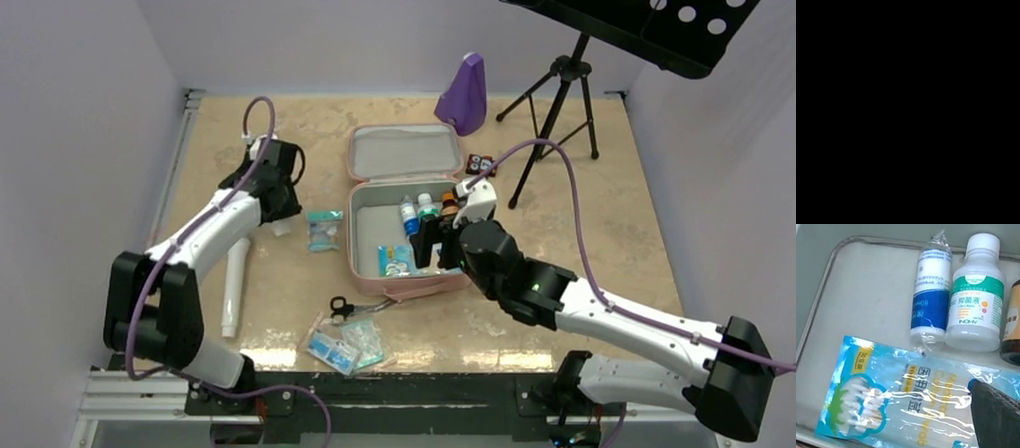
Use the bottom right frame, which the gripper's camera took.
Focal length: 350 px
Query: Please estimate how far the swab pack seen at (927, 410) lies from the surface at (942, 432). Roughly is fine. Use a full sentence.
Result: The segment joining the swab pack seen at (927, 410) and the surface at (942, 432) has a length of 2 centimeters.
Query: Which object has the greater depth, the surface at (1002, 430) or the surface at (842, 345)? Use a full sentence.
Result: In terms of distance to the camera, between the surface at (1002, 430) and the surface at (842, 345) the larger belongs to the surface at (842, 345).
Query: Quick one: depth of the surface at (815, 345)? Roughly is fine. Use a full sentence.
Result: The image puts the surface at (815, 345) at a depth of 35 centimeters.
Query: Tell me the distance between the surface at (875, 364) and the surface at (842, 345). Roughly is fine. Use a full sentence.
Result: distance from the surface at (875, 364) to the surface at (842, 345) is roughly 4 centimeters
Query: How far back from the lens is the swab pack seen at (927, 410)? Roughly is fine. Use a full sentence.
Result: The z-distance from the camera to the swab pack seen at (927, 410) is 30 centimeters.
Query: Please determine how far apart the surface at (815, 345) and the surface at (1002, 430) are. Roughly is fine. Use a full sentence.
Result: The actual distance between the surface at (815, 345) and the surface at (1002, 430) is close to 27 centimeters.
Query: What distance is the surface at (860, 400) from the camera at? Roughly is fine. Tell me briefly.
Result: The surface at (860, 400) sits 31 centimeters from the camera.
